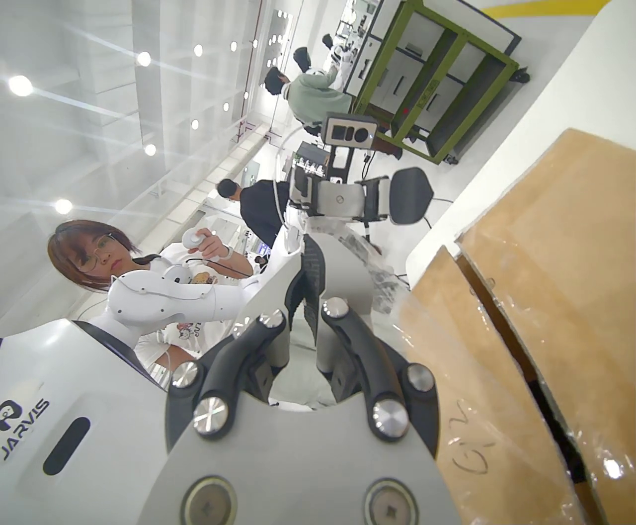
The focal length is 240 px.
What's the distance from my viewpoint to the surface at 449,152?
It's roughly 143.7 cm from the lens.

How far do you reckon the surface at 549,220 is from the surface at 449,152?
That's roughly 159.5 cm.

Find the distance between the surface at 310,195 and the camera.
I'd say 24.6 cm.

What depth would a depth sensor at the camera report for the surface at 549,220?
Depth: 14.9 cm.

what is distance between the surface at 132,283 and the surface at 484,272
It's about 54.7 cm.

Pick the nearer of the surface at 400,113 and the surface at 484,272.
Closer: the surface at 484,272

